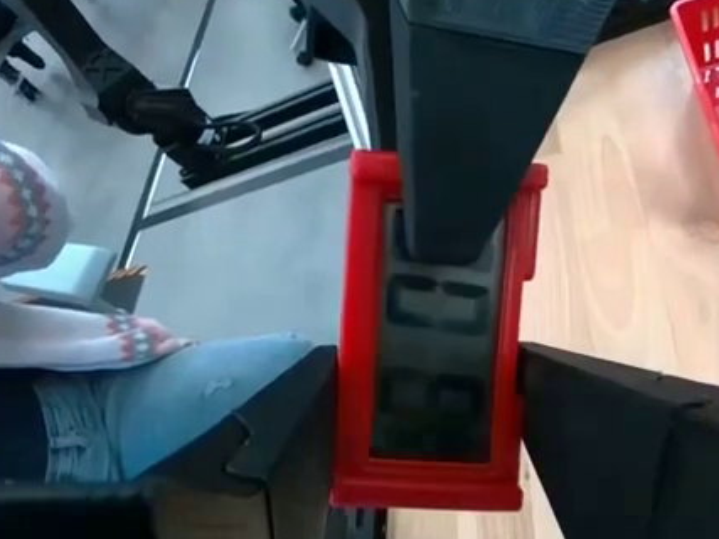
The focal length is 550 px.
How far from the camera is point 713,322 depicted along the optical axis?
1.026ft

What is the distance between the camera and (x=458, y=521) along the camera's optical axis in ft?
1.088

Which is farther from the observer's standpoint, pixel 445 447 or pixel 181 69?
pixel 181 69

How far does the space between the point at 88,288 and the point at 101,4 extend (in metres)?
4.035

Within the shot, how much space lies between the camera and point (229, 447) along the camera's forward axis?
6.5 cm

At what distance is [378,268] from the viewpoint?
0.096m

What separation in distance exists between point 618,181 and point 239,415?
386mm

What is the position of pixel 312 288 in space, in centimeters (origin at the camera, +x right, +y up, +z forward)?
(-13.8, -5.7, 162.2)

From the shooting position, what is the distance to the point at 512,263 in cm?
9.6

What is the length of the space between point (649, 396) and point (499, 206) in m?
0.037

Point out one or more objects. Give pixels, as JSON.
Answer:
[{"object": "dark display window", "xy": [431, 347]}]

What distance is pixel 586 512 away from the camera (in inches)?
2.94

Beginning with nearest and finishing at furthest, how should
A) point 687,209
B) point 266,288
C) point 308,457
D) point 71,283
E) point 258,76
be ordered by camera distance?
point 308,457 < point 687,209 < point 71,283 < point 266,288 < point 258,76

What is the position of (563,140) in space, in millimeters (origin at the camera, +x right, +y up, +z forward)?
(164, 103, 434)

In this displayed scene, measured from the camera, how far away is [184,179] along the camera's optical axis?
65.5 centimetres

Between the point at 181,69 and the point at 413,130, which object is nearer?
the point at 413,130

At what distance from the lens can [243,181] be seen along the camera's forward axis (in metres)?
2.099

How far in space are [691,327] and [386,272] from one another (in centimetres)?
29.6
